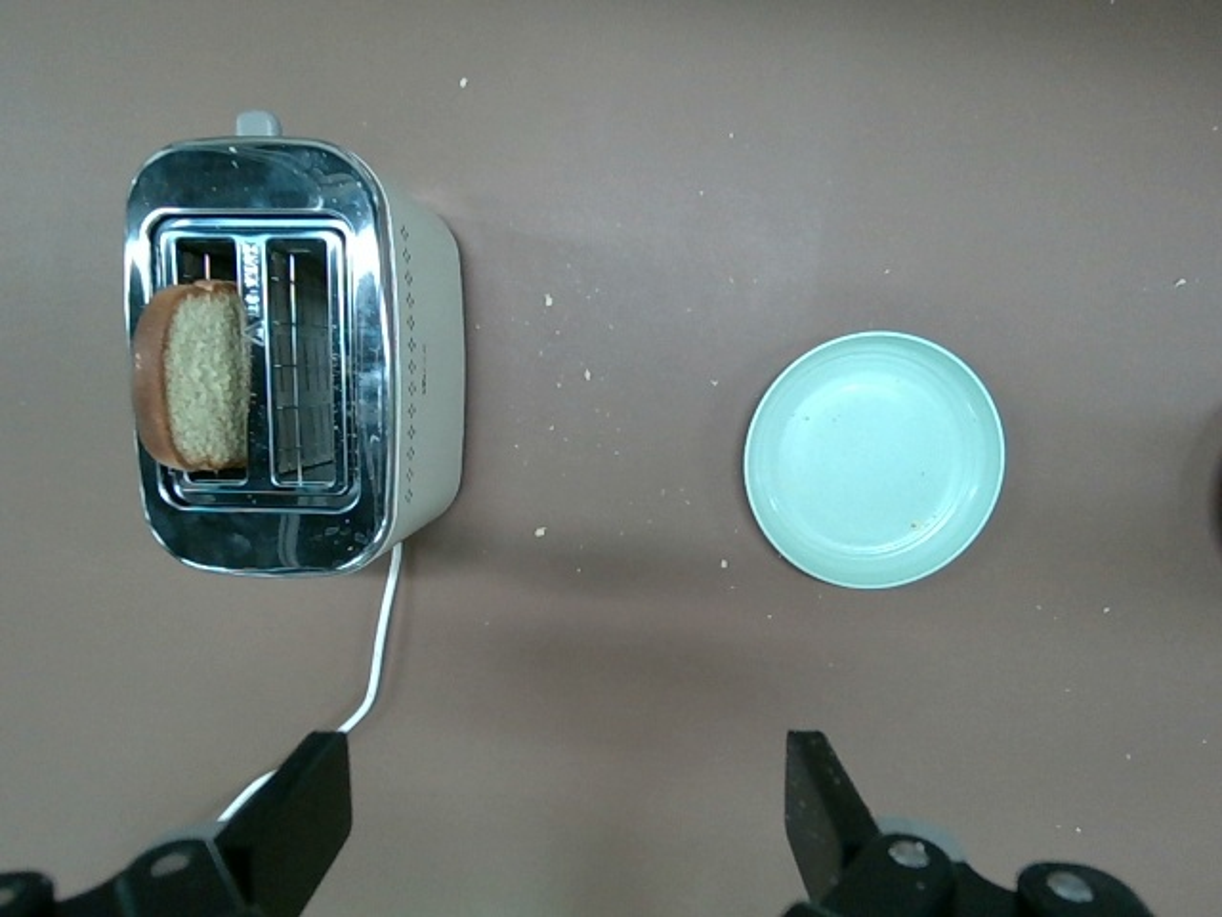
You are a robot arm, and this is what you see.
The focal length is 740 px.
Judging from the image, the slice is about 98 mm long.
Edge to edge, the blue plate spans 197 mm.
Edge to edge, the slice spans 59 mm.
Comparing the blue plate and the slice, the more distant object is the blue plate.
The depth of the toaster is 404 mm.
